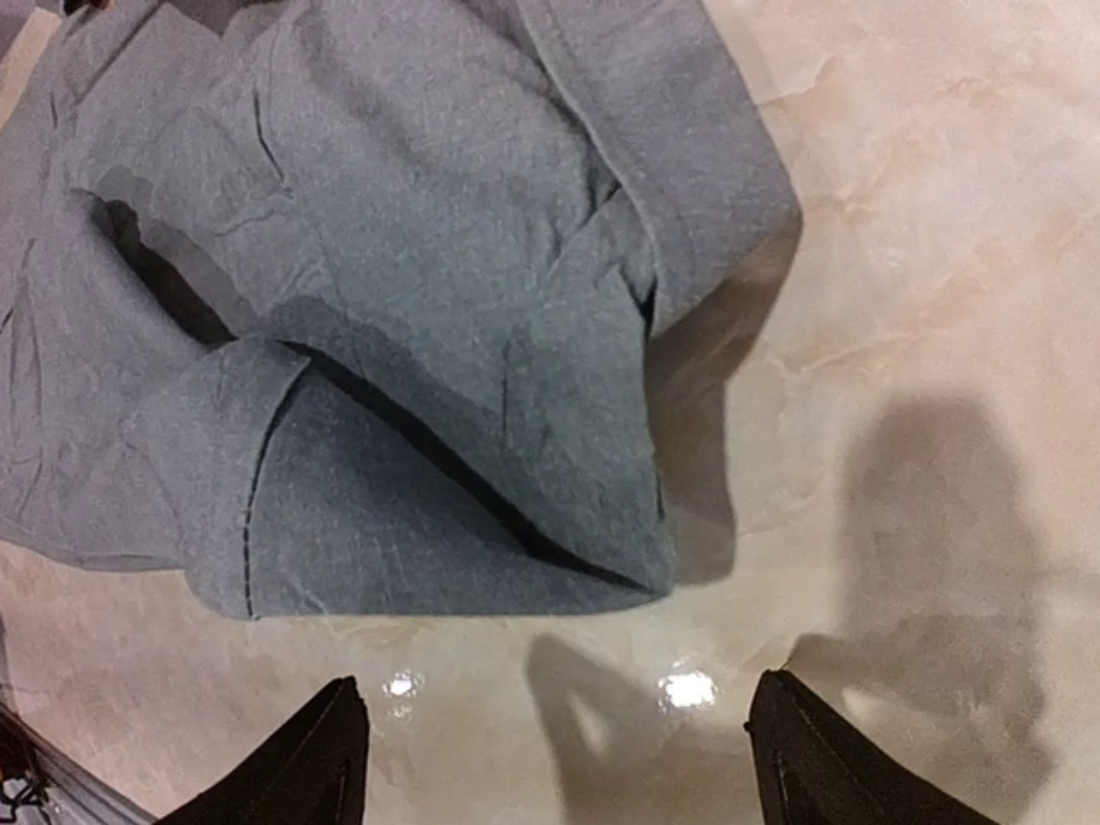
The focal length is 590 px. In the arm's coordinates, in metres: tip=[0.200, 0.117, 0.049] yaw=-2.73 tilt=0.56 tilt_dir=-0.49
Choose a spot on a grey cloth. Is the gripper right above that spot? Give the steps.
Grey cloth: pixel (483, 222)
Where the gripper would land: (624, 629)
Gap right in the picture ≈ -0.019 m
Gap up in the picture ≈ 0.090 m
Picture right, in the arm's axes = (cos(yaw), sin(yaw)) = (cos(-2.73), sin(-2.73)) = (-0.916, -0.400)
Picture up, in the arm's axes = (-sin(yaw), cos(yaw)) = (0.400, -0.916)
Move = gap right × picture right + gap up × picture up = -0.019 × (-0.916, -0.400) + 0.090 × (0.400, -0.916) = (0.053, -0.075) m
Target = tip + move = (0.200, 0.117) + (0.053, -0.075) = (0.253, 0.042) m
Distance to move = √(0.053² + (-0.075)²) = 0.092 m
Lined up (within 0.02 m)? 0.092 ≥ 0.02, so no
